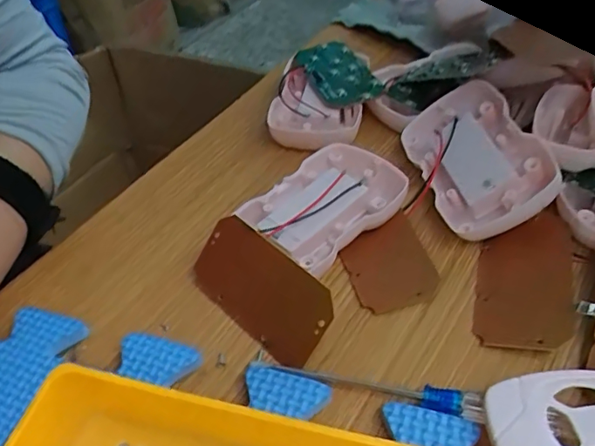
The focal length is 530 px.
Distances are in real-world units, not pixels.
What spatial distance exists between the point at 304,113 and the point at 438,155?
8.4 centimetres

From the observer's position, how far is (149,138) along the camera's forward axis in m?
1.025

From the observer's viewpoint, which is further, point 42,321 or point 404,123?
point 404,123

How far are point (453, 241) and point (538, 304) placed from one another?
0.171ft

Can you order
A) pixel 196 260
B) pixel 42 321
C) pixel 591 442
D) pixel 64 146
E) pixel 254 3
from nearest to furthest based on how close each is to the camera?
pixel 591 442, pixel 42 321, pixel 196 260, pixel 64 146, pixel 254 3

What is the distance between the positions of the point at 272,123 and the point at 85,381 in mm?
190

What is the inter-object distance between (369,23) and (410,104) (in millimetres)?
120

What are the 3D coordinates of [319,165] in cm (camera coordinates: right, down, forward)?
(1.2, -3.0, 27.9)

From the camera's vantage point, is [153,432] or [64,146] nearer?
[153,432]

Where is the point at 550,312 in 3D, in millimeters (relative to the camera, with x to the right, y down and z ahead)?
(103, 36, 217)

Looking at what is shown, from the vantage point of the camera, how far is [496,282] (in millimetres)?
239

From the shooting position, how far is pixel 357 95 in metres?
0.320

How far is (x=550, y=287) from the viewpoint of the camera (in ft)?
0.740

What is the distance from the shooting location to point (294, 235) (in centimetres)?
24.7

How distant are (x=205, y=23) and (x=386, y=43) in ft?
5.261

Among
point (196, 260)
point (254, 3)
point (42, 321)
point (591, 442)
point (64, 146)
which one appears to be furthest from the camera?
point (254, 3)

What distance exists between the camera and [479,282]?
24.1 centimetres

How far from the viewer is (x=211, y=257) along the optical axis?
0.816ft

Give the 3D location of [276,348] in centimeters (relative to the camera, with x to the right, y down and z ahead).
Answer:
(-0.9, 5.3, 22.5)

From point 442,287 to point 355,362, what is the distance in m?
0.054

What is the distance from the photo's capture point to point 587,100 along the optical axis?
258 mm

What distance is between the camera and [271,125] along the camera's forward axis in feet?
1.031
